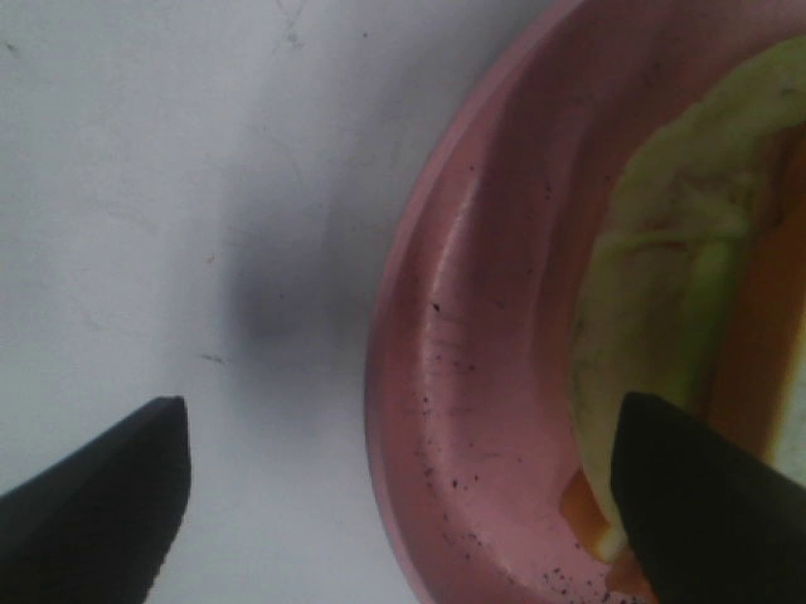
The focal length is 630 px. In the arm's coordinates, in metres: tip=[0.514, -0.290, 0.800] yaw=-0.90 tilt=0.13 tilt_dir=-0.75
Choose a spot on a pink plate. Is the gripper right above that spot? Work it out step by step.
Pink plate: pixel (466, 376)
Spot straight below the gripper: (379, 347)
Offset right in the picture ≈ 0.023 m
Offset up in the picture ≈ -0.009 m
Picture right, in the arm's axes = (cos(yaw), sin(yaw)) = (cos(-0.90), sin(-0.90)) = (0.622, -0.783)
Picture up, in the arm's axes = (-sin(yaw), cos(yaw)) = (0.783, 0.622)
Move = offset right × picture right + offset up × picture up = 0.023 × (0.622, -0.783) + (-0.009) × (0.783, 0.622) = (0.007, -0.024) m
New position = tip + move = (0.514, -0.290) + (0.007, -0.024) = (0.521, -0.314) m
Distance to move = √(0.007² + (-0.024)²) = 0.025 m
Lined up (within 0.02 m)? 0.025 ≥ 0.02, so no
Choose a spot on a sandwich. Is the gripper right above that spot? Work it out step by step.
Sandwich: pixel (668, 276)
Spot straight below the gripper: (379, 347)
Offset right in the picture ≈ 0.060 m
Offset up in the picture ≈ 0.025 m
Picture right, in the arm's axes = (cos(yaw), sin(yaw)) = (cos(-0.90), sin(-0.90)) = (0.622, -0.783)
Picture up, in the arm's axes = (-sin(yaw), cos(yaw)) = (0.783, 0.622)
Move = offset right × picture right + offset up × picture up = 0.060 × (0.622, -0.783) + 0.025 × (0.783, 0.622) = (0.057, -0.031) m
New position = tip + move = (0.514, -0.290) + (0.057, -0.031) = (0.571, -0.321) m
Distance to move = √(0.057² + (-0.031)²) = 0.065 m
Lined up (within 0.02 m)? 0.065 ≥ 0.02, so no
